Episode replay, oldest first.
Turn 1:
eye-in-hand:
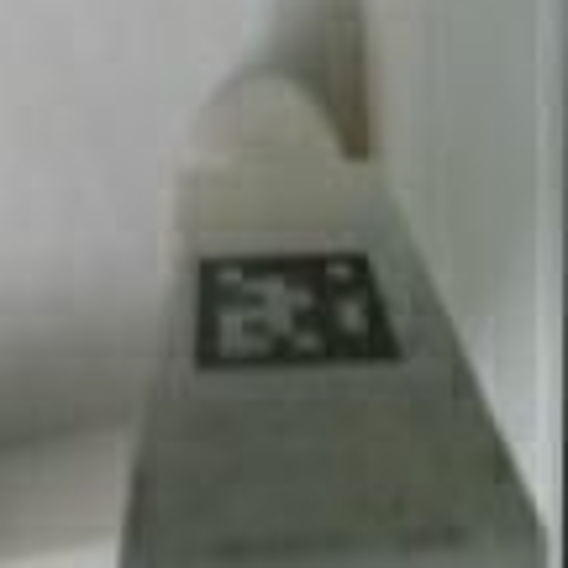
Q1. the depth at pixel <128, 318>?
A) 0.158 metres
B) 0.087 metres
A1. A)

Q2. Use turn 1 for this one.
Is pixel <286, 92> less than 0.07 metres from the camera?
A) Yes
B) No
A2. B)

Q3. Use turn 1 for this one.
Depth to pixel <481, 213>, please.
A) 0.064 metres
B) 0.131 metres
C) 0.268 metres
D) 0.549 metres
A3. B)

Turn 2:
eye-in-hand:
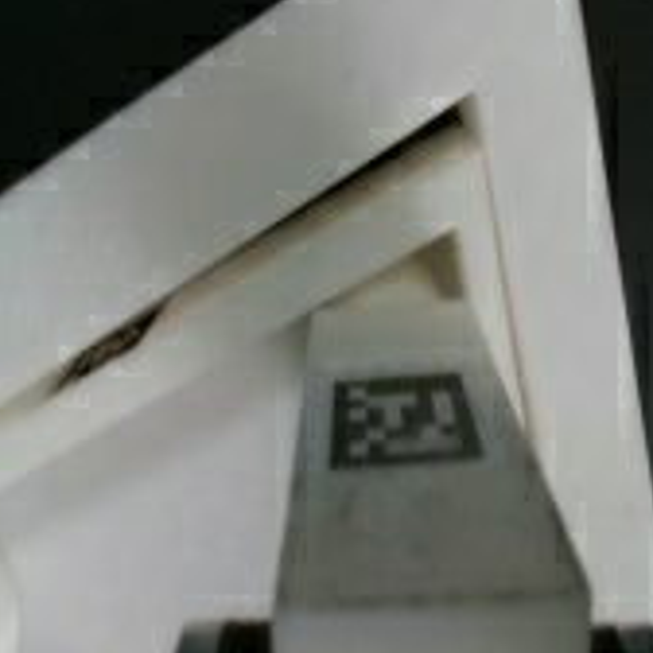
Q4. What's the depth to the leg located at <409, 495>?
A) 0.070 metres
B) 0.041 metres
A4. A)

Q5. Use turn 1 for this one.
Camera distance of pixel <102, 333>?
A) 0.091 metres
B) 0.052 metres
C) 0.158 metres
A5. C)

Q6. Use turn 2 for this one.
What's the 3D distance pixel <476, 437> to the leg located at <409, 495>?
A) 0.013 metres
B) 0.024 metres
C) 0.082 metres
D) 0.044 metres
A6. A)

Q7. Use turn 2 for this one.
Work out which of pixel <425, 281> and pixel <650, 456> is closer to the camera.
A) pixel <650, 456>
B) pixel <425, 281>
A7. B)

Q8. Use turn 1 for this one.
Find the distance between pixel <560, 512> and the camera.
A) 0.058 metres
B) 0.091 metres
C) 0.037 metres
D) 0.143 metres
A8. D)

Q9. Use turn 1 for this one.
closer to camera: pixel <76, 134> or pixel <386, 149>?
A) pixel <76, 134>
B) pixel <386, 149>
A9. B)

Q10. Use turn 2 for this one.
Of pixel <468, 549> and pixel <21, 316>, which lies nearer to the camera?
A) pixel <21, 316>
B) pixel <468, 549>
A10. B)

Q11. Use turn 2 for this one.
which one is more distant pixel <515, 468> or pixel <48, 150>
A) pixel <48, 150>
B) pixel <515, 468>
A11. A)

